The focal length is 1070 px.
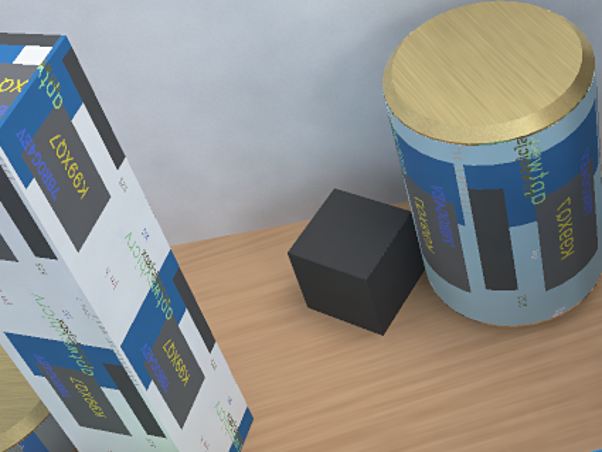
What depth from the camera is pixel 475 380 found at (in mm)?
413

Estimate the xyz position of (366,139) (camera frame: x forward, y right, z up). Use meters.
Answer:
(0.453, 0.028, 0.037)

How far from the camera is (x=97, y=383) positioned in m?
0.349

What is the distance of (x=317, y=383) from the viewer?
429 mm

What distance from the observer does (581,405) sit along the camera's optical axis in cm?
39.5

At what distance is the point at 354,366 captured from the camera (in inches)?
16.94

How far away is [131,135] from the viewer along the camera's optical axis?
0.446 m

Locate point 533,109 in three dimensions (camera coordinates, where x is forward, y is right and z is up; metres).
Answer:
(0.345, 0.076, 0.038)

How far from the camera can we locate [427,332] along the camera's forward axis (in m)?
0.433

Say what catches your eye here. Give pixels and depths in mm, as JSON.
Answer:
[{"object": "box", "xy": [58, 254], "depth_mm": 294}, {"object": "can", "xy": [500, 159], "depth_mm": 351}, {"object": "block", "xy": [357, 260], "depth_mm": 417}]

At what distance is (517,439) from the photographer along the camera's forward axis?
393 millimetres
